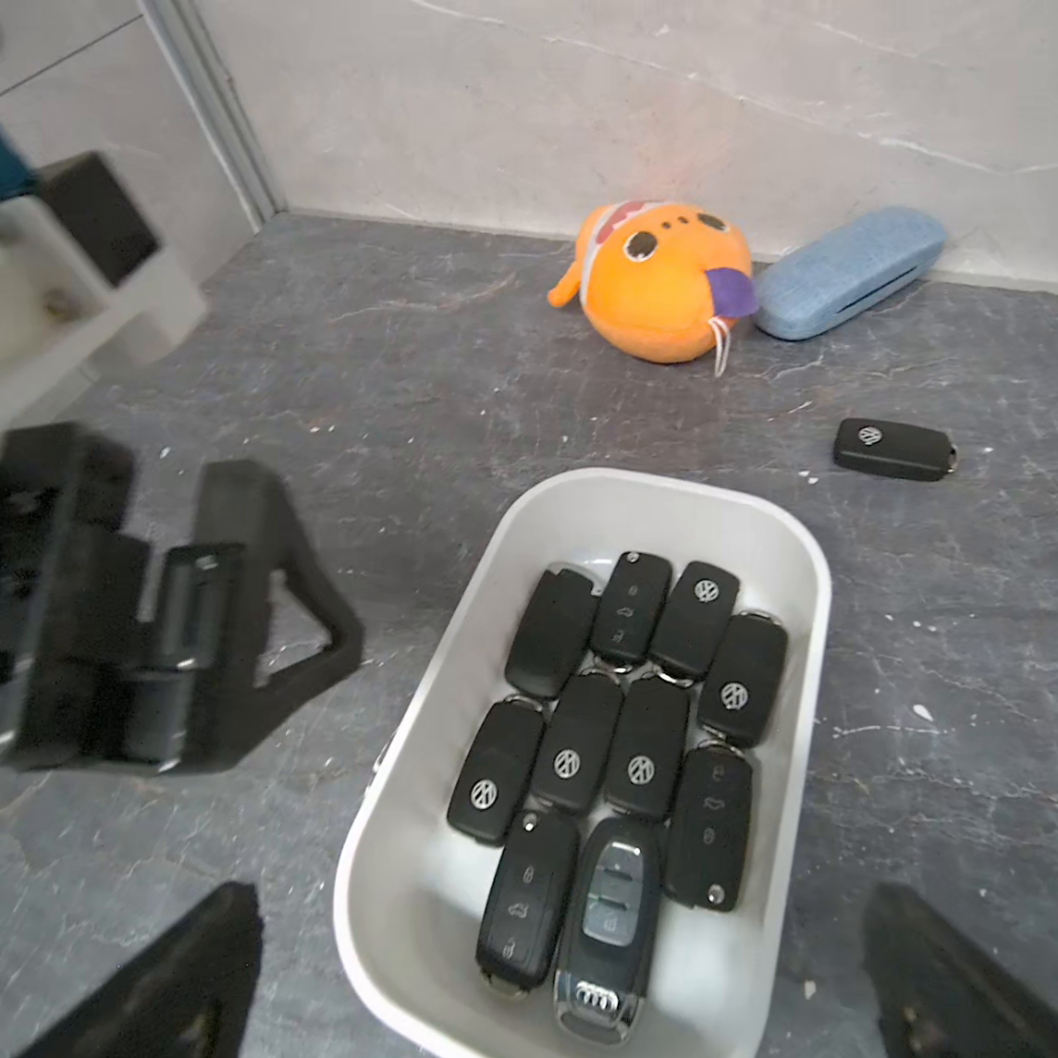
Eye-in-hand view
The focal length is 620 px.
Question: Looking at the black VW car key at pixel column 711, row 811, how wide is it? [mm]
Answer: About 34 millimeters

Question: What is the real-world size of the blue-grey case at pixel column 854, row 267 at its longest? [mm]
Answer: About 157 millimeters

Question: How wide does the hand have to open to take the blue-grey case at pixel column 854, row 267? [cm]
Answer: About 5.9 centimeters

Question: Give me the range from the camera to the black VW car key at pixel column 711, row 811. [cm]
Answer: About 28.0 centimeters

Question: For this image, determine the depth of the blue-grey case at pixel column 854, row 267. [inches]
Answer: About 17.6 inches

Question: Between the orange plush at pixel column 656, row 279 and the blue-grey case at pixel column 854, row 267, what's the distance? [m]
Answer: About 0.158 meters

